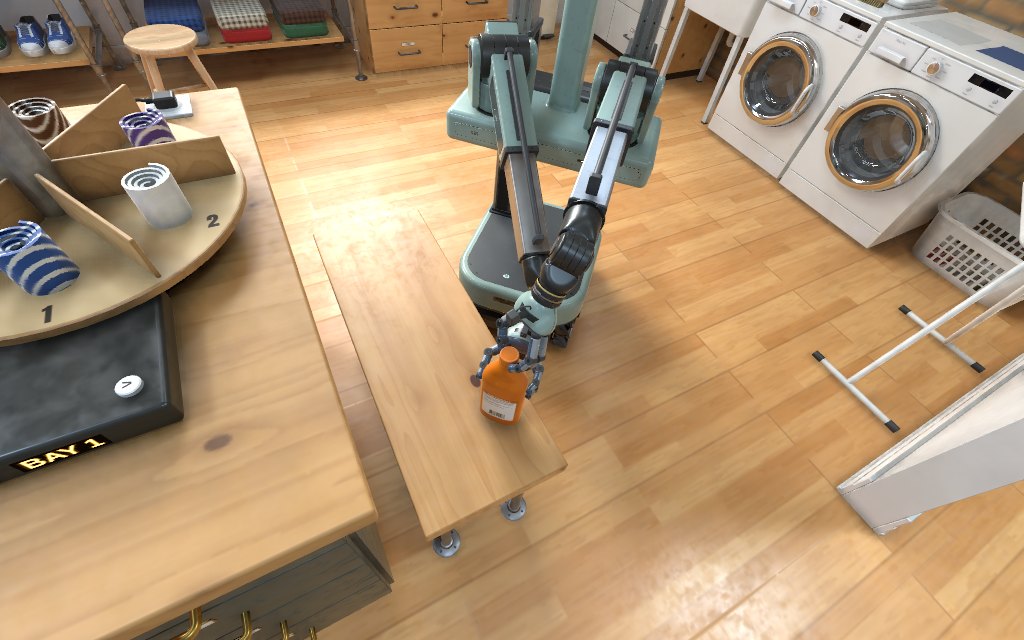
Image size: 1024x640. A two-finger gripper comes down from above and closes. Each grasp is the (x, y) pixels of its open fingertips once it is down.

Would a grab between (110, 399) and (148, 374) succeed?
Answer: Yes

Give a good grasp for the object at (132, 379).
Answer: [[106, 403], [154, 372]]

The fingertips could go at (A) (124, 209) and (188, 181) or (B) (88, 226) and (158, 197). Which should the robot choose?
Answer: A

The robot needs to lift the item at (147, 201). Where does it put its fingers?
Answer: [[125, 205], [187, 185]]

